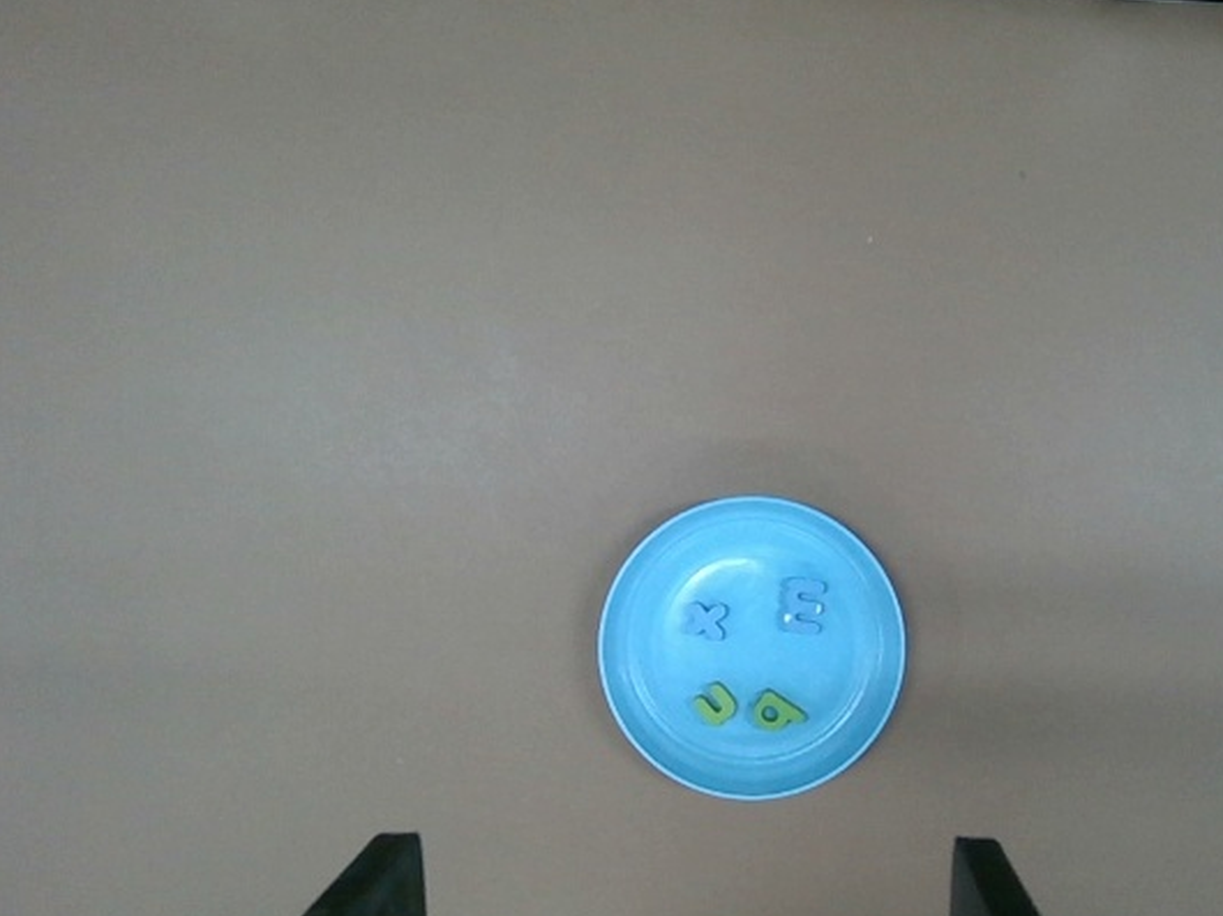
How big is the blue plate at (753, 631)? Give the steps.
Actual span ≈ 20.0 cm
Edge pixels: (752, 497), (752, 799)
Span in pixels = 799 - 497 = 302 px
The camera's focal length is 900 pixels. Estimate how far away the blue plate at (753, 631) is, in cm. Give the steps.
Distance from the camera = focal length × actual span / span in pixels = 900 × 20.0 / 302 = 59.6 cm
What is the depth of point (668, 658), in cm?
60.3
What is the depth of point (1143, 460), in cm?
60.3
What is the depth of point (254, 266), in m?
0.59
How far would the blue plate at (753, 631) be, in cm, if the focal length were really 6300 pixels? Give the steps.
Distance from the camera = focal length × actual span / span in pixels = 6300 × 20.0 / 302 = 417.2 cm
